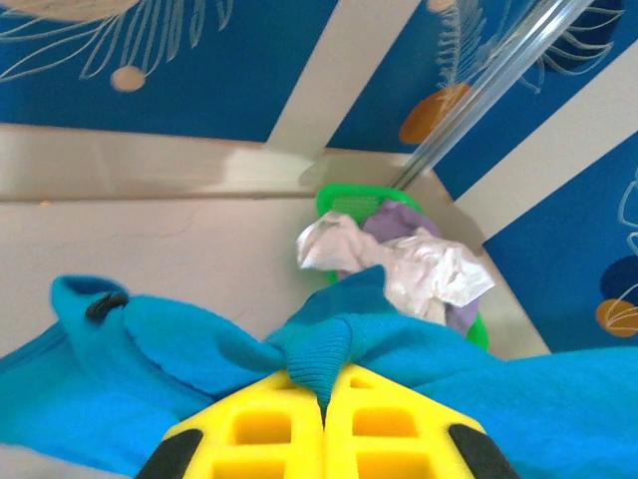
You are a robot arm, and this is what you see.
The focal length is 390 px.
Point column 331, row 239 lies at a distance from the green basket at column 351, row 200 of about 186 millimetres.
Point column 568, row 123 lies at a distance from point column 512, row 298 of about 334 millimetres.
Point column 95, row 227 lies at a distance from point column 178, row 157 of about 161 millimetres.
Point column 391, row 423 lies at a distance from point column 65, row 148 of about 587 millimetres.
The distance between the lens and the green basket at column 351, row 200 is 797 millimetres.
